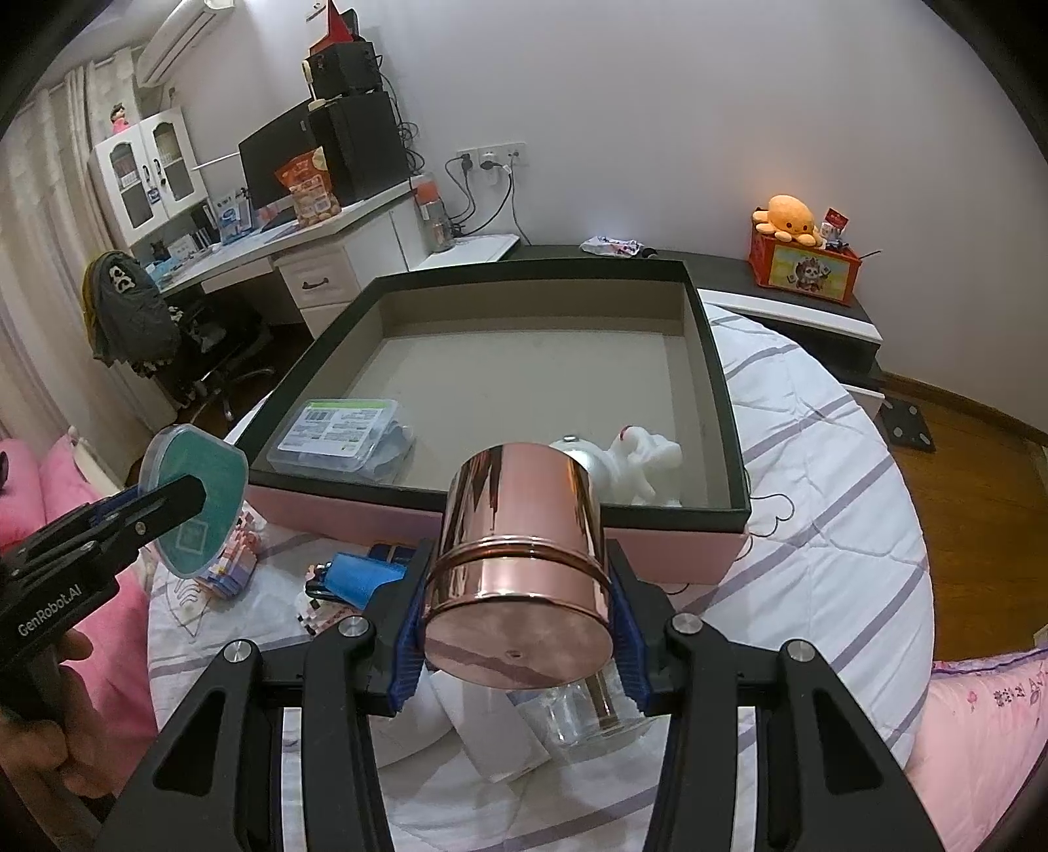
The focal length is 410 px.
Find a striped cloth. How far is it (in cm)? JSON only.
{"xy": [838, 578], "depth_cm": 14.9}
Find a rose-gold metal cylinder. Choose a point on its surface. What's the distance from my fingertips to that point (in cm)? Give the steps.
Where the fingertips would meet: pixel (519, 560), depth ≈ 12.9 cm
Rose-gold metal cylinder: pixel (515, 613), depth ≈ 7.6 cm
Ahead = object depth - fingertip depth = 7.6 - 12.9 = -5.3 cm
Right of the fingertips ≈ -0.1 cm
Down from the fingertips ≈ -0.4 cm
Distance = √(ahead² + right² + down²) = √((-5.3)² + (-0.1)² + (-0.4)²) = 5.3 cm
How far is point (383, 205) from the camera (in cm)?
103.9
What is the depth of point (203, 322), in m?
1.332
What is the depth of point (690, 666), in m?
0.063
